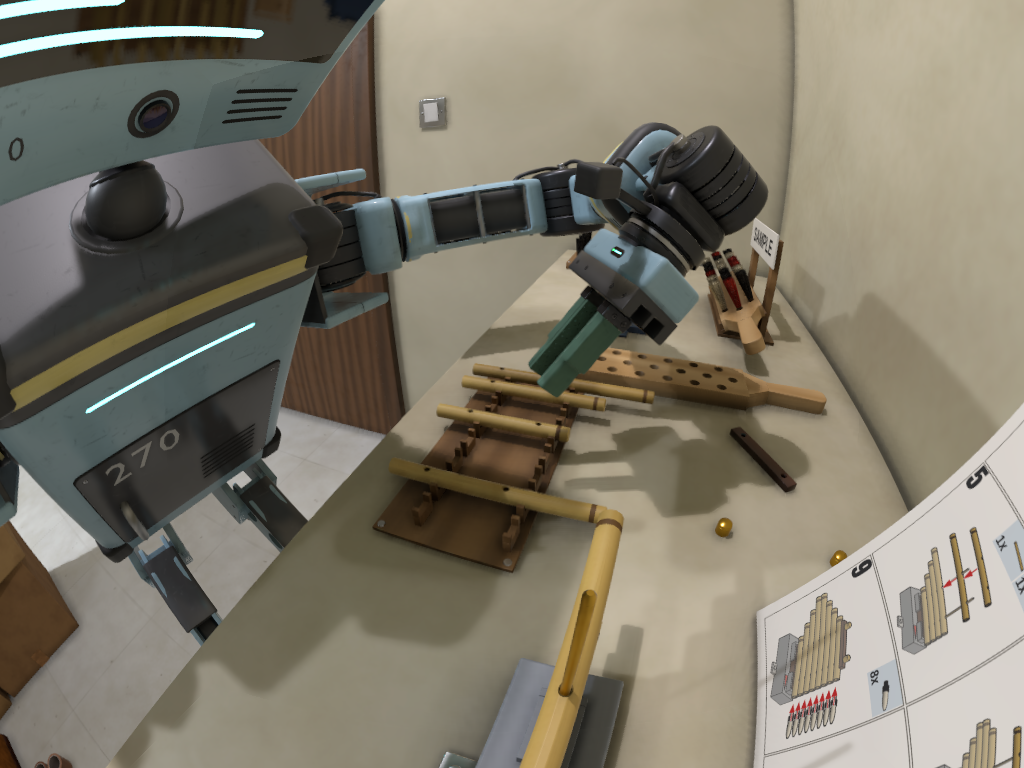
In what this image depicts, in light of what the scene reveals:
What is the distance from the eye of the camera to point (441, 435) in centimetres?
44.6

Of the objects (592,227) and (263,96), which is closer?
(263,96)

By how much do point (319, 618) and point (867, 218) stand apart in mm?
809

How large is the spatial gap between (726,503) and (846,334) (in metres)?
0.43

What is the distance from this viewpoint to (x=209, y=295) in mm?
269

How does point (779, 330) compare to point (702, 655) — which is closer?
point (702, 655)

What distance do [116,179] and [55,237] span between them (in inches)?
2.64

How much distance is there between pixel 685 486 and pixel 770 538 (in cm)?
9.3

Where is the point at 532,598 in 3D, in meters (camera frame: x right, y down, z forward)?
(0.014, 0.148, 0.281)

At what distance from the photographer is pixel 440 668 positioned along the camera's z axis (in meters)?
0.23

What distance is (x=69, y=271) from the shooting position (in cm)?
18.7

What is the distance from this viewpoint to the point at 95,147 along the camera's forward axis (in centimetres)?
15.7

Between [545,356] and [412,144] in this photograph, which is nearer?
[545,356]

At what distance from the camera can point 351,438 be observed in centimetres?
174.4

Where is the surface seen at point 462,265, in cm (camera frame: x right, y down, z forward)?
(-15.0, -35.9, 130.5)

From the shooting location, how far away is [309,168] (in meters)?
1.27

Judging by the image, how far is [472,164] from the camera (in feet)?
3.74

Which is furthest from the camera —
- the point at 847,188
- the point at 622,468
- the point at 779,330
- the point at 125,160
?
the point at 779,330

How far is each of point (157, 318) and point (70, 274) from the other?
7.9 centimetres

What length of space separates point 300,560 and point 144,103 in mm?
343

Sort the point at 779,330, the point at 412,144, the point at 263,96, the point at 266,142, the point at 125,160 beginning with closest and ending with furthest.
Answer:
1. the point at 125,160
2. the point at 263,96
3. the point at 779,330
4. the point at 412,144
5. the point at 266,142

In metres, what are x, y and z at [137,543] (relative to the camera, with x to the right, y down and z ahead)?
(-0.519, 0.221, 0.431)

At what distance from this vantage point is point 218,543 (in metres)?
1.21
